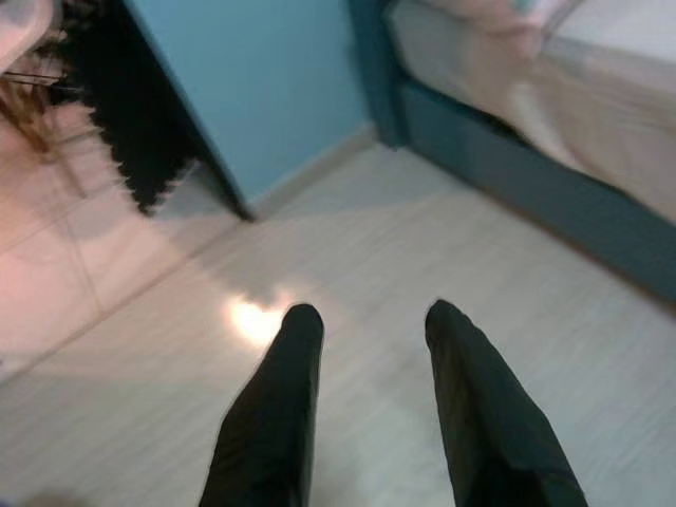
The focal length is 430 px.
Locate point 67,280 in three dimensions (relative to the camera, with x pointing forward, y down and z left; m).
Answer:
(1.134, 0.084, 0.740)

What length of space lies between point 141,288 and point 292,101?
1.944 ft

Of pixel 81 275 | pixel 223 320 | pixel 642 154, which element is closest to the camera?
pixel 642 154

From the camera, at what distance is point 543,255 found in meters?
0.876

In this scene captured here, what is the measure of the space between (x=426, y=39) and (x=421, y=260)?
43.7 centimetres

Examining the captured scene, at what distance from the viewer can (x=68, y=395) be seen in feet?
3.042

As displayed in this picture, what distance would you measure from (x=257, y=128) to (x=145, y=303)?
50.2cm

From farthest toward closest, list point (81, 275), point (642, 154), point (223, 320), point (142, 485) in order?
point (81, 275) > point (223, 320) > point (142, 485) > point (642, 154)

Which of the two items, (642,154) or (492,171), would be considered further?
(492,171)

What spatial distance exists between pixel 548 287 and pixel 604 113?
1.191 ft

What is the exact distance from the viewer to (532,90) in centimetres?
65.6

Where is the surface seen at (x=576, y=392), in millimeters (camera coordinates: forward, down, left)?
(706, 239, -389)

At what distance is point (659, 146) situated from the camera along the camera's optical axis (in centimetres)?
55.8

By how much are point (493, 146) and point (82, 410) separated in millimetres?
1018

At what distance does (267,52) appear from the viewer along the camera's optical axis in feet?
2.855

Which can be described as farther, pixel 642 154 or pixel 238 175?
pixel 238 175

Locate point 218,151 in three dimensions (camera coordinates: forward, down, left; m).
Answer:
(0.934, -0.214, 0.273)

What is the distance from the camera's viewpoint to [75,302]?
108.1 cm

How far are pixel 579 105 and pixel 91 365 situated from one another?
3.556ft

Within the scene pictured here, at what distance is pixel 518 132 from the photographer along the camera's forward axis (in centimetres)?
77.1

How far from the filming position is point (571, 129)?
64.5cm

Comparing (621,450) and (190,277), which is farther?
(190,277)

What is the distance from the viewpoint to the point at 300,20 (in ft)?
2.868
